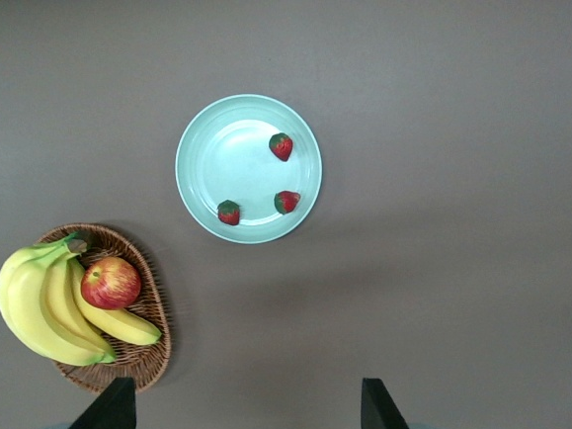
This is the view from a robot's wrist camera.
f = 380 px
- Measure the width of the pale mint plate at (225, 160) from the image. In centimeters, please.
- approx. 20 cm
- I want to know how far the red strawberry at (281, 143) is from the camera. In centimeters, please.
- approx. 50 cm
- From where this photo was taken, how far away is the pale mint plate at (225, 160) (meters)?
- approx. 0.53 m
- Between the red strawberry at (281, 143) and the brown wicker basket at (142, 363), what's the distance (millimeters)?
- approx. 401 mm
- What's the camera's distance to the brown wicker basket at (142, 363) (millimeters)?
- approx. 605 mm
